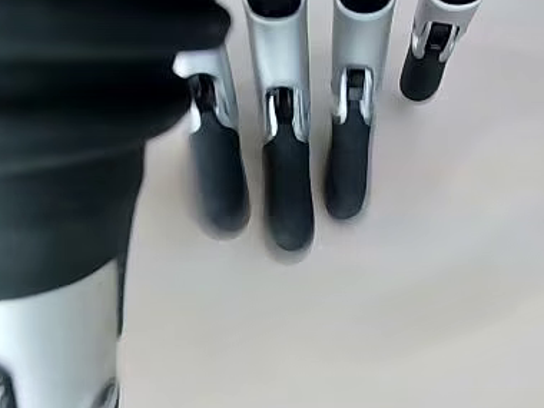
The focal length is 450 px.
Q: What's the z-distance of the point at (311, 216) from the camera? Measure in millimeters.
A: 157
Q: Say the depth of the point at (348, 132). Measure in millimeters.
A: 167
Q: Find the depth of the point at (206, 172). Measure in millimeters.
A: 158
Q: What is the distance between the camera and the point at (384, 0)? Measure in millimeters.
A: 136
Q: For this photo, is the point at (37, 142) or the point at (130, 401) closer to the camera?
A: point at (37, 142)
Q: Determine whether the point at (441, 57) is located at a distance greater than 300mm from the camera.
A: no
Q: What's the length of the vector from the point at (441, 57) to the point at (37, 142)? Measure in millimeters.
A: 141
